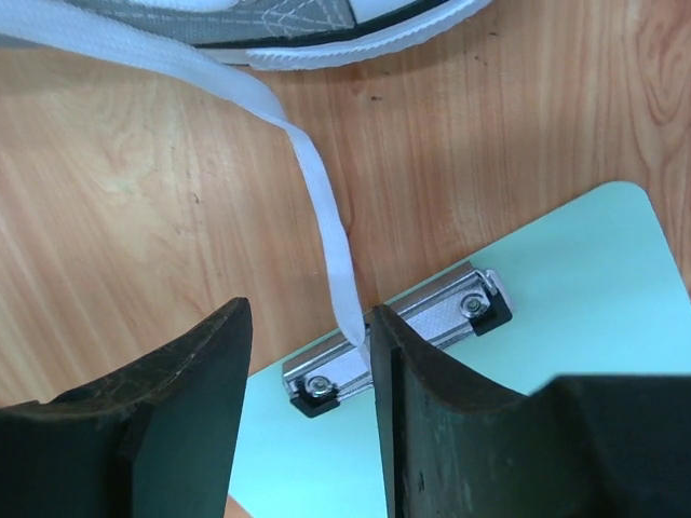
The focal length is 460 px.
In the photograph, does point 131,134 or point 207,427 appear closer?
point 207,427

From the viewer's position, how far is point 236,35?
114mm

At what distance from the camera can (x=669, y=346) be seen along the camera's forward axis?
19.6cm

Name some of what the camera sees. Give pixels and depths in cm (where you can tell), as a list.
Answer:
- lace (316,183)
- mint-green clipboard (565,324): 19.1 cm
- silver clip (437,319): 18.4 cm

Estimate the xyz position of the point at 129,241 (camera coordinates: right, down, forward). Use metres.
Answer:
(-0.084, -0.007, 0.176)

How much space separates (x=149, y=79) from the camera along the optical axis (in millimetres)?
153

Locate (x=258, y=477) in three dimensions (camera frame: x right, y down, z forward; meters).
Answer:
(-0.042, 0.106, 0.223)

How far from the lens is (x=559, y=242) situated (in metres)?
0.18

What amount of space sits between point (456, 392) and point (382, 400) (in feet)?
0.12

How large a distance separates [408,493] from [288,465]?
0.518 ft

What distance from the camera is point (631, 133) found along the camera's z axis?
163mm

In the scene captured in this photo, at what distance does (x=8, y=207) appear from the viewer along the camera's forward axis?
0.557 ft

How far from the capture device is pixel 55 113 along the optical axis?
0.16 metres

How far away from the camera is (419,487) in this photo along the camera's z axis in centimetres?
6.9

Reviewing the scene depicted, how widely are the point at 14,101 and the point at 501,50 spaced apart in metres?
0.17

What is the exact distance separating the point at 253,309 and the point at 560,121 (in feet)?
0.44

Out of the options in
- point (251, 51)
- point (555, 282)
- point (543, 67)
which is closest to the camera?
point (251, 51)

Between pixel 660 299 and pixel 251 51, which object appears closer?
pixel 251 51
